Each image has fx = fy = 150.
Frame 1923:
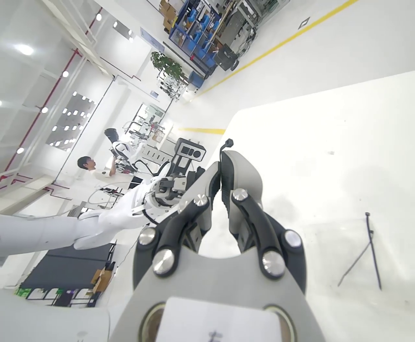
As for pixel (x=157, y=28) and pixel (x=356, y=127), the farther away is pixel (x=157, y=28).
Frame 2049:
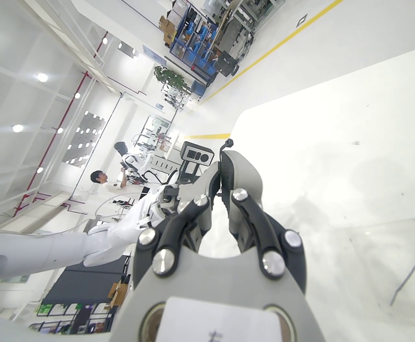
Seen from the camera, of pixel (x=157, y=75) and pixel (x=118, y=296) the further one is pixel (x=157, y=75).
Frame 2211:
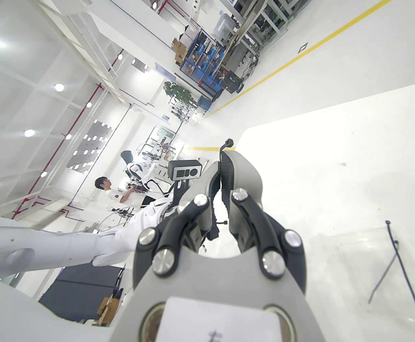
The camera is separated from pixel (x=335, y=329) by 0.218 m.
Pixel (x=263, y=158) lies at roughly 0.560 m from the camera.
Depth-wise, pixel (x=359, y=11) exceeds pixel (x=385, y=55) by 0.387 m.
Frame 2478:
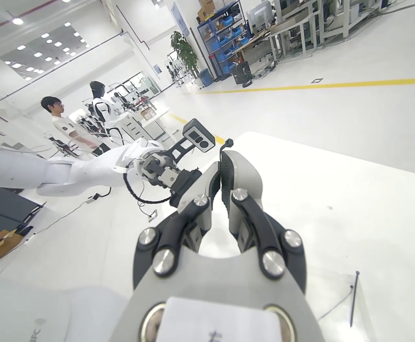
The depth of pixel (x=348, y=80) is 1.787 m.
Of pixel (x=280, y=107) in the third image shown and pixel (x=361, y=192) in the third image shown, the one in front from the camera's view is pixel (x=361, y=192) in the third image shown.
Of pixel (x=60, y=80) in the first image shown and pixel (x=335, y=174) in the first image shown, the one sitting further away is pixel (x=60, y=80) in the first image shown.
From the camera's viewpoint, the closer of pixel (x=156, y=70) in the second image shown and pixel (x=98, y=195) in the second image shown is pixel (x=156, y=70) in the second image shown.
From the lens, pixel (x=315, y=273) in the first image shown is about 0.246 m away.
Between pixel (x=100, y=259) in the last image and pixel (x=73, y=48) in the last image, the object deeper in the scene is pixel (x=73, y=48) in the last image.
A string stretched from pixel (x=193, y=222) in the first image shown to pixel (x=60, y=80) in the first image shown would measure 7.825 m.
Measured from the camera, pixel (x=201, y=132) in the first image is 3.154 m away.
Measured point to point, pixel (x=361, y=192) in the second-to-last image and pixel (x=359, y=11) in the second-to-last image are 2.230 m apart.
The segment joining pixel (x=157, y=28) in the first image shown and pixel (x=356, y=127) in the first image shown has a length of 5.217 m.
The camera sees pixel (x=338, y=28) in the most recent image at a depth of 2.587 m.
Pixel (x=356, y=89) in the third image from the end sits 0.310 m from the camera.
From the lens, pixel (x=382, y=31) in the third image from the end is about 0.971 m away.
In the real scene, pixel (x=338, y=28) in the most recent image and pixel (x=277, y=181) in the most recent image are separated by 3.747 m, point to point.
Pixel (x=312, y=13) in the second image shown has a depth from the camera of 1.683 m.
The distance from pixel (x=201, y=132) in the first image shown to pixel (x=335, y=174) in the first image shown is 3.000 m.
